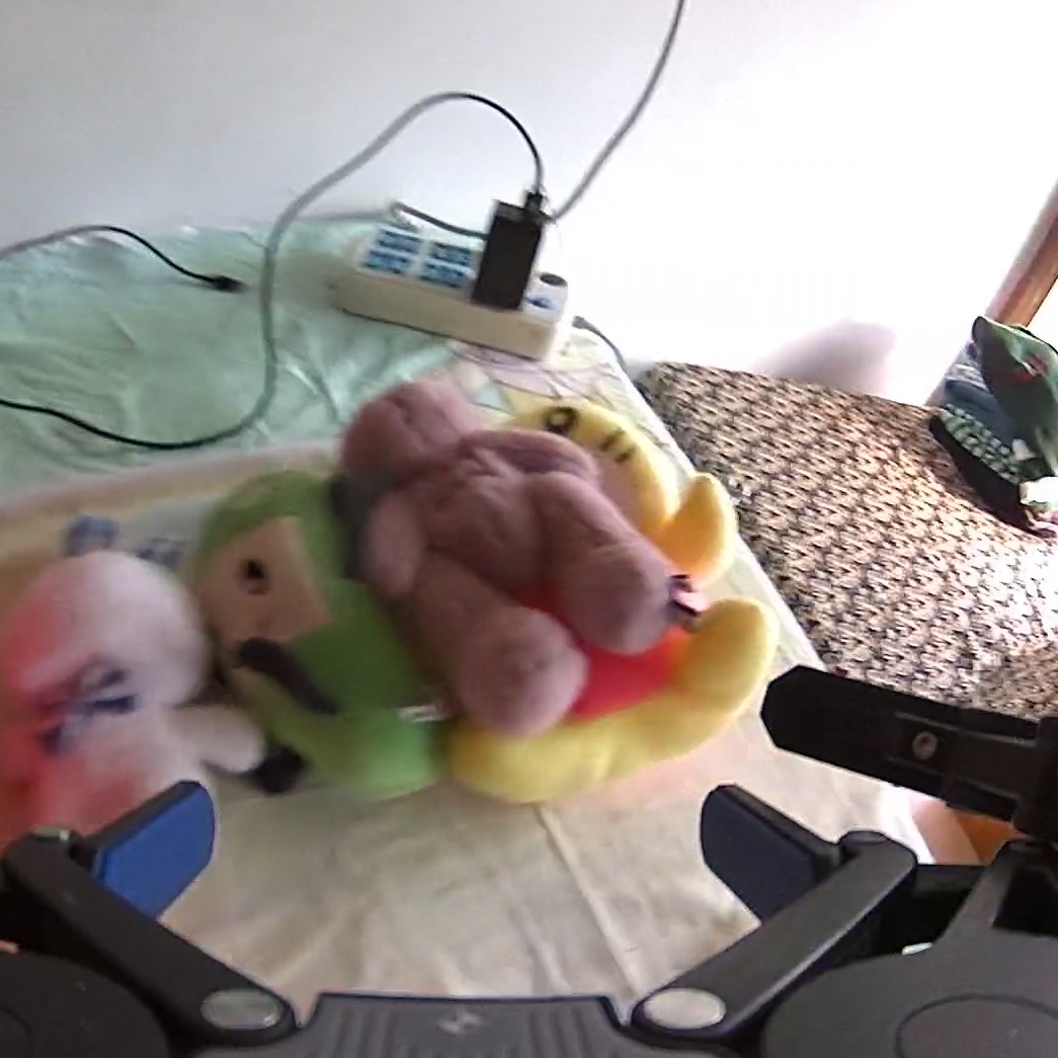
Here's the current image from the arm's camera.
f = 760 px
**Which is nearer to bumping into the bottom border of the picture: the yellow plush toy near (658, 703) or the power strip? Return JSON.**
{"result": "the yellow plush toy"}

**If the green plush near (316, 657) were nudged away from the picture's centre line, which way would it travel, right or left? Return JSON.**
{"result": "left"}

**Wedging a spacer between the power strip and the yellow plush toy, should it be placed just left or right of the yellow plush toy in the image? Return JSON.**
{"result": "left"}

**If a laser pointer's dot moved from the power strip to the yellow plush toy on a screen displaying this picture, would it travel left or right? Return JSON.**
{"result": "right"}

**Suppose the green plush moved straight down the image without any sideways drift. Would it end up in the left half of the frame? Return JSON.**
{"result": "yes"}

